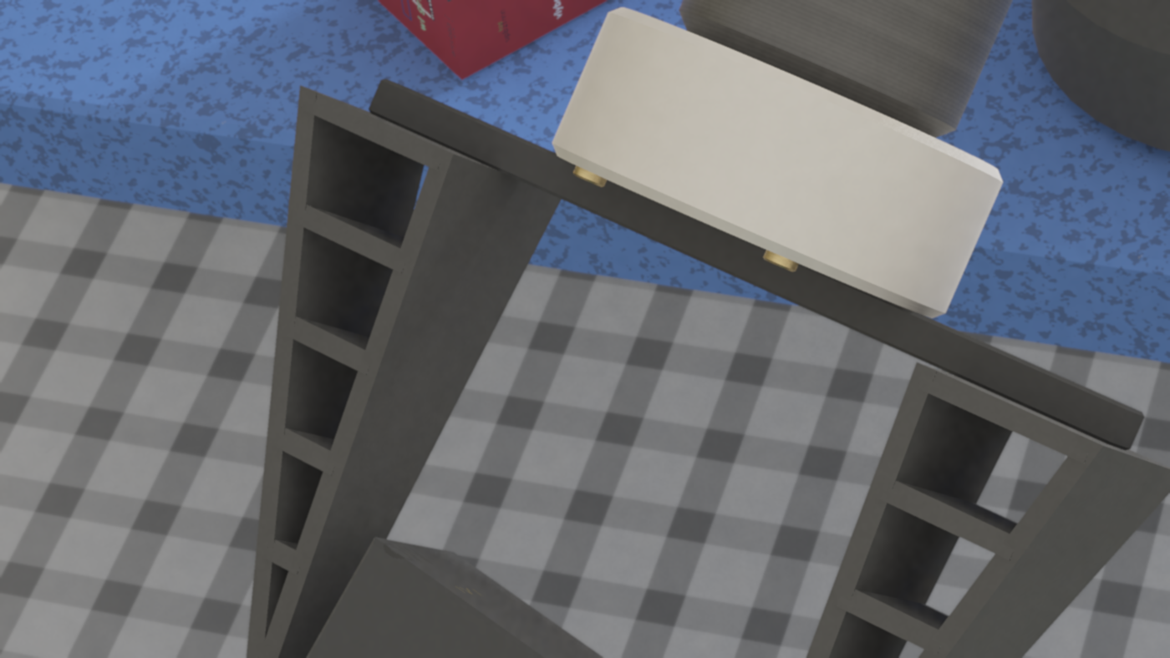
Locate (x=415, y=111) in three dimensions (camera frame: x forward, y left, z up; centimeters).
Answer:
(58.3, 2.6, 3.4)

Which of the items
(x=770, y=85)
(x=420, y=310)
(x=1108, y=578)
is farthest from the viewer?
(x=1108, y=578)

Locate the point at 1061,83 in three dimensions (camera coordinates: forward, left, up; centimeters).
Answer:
(78.0, -9.9, 5.1)

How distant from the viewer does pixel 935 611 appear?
0.546 m

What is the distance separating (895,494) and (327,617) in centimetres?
10.5

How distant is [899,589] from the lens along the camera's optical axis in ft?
1.775

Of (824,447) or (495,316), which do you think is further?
(824,447)

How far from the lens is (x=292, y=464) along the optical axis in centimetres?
58.0

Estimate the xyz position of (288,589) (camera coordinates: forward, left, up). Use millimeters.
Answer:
(576, 46, -40)

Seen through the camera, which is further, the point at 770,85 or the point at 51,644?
the point at 51,644

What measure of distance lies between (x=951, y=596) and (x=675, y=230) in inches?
46.96

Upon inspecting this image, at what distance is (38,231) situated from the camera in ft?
6.435

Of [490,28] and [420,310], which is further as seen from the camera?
[490,28]

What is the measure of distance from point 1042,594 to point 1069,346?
249mm

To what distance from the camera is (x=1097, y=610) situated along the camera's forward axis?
1719 millimetres

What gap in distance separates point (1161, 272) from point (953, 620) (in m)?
0.246

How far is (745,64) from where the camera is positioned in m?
0.527

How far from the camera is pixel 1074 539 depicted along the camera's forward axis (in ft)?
1.723

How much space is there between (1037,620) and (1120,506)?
0.070 ft

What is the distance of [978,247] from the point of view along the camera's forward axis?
762 millimetres

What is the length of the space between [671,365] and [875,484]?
1.325m

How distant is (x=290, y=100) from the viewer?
2.657 feet

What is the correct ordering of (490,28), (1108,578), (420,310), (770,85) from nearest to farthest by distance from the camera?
(770,85), (420,310), (490,28), (1108,578)
